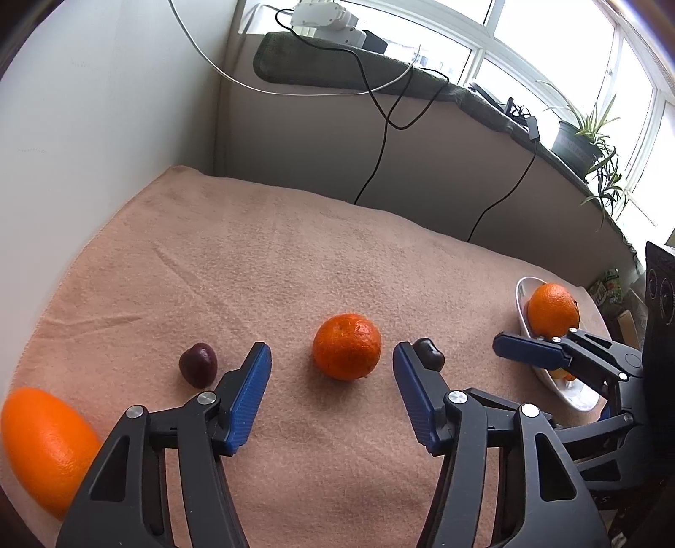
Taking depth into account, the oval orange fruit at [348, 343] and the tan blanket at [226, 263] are 112 millimeters apart.
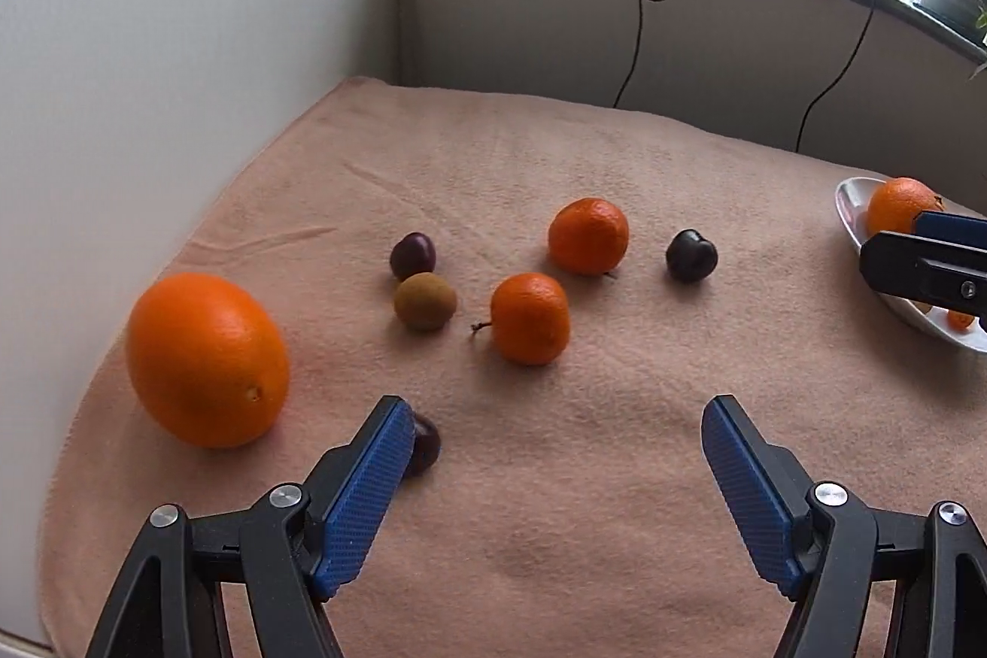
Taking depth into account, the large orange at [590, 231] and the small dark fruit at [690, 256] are 55 millimeters apart.
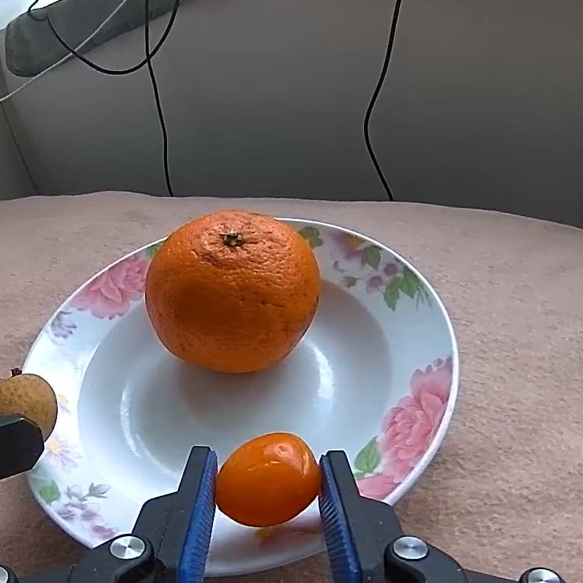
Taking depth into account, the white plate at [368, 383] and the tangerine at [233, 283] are 65 millimeters apart.
